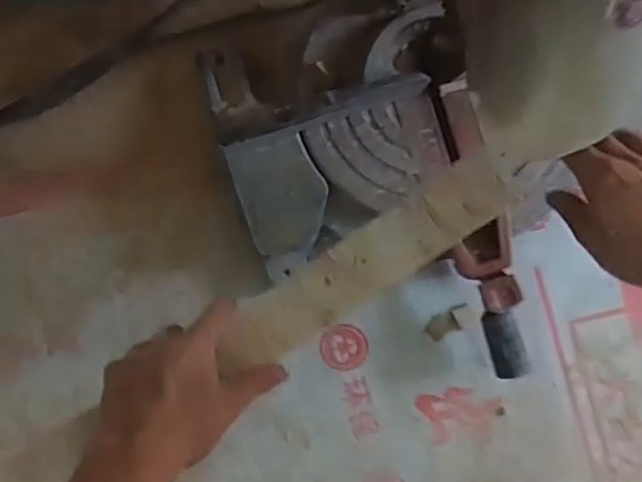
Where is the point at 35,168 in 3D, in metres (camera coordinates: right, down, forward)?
(-0.331, -0.084, 0.676)

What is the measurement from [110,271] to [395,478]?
402 millimetres

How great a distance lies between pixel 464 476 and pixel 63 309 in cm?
49.6

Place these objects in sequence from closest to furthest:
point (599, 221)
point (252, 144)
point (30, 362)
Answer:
point (599, 221)
point (252, 144)
point (30, 362)

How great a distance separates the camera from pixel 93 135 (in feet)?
2.229

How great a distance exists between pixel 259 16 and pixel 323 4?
74 mm

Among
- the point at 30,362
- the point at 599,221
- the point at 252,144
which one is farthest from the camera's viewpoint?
the point at 30,362

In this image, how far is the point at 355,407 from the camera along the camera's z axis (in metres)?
0.721

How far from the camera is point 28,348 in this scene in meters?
0.697

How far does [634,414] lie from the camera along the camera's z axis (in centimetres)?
73.3

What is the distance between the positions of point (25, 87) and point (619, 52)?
617 millimetres

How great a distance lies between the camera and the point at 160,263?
698mm

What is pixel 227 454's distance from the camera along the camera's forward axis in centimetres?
71.6

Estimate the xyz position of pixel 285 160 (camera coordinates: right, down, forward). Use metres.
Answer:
(-0.039, -0.083, 0.635)

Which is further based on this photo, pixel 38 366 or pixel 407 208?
pixel 38 366

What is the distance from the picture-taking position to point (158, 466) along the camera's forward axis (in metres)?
0.373

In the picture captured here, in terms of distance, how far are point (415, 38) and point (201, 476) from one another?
532 mm

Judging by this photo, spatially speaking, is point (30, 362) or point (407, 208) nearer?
point (407, 208)

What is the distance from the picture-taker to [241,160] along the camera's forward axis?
24.82 inches

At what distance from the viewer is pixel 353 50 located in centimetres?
62.2

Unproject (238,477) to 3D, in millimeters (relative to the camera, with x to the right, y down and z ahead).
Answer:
(-98, 272, 715)

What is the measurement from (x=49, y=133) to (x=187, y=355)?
374mm
